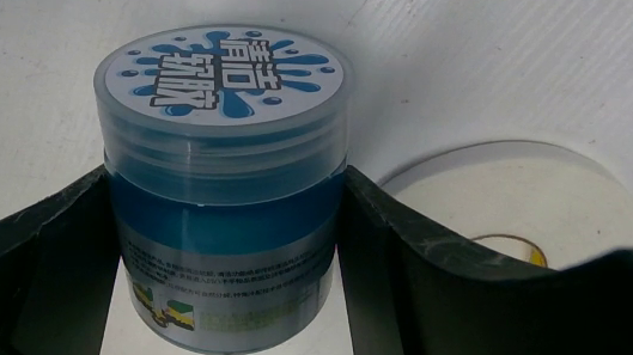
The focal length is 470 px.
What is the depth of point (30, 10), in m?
0.153
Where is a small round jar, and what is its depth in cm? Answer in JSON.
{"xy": [224, 118], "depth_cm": 10.1}
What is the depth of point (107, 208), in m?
0.124
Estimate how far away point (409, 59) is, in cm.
15.0
